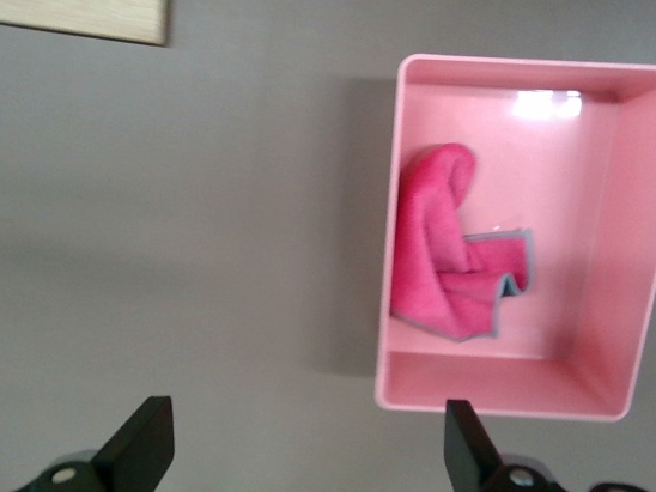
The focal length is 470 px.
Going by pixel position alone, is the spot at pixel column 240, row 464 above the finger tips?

No.

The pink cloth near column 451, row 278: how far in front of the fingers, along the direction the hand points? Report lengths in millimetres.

Counting only the direction the gripper points, the pink cloth near column 451, row 278 is ahead of the jaw tips by 343 millimeters.

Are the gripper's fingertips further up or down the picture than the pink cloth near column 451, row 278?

In the picture, the gripper's fingertips appear further down.

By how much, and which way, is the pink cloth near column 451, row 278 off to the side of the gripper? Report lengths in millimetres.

The lateral offset of the pink cloth near column 451, row 278 from the gripper fingertips is 132 millimeters right.

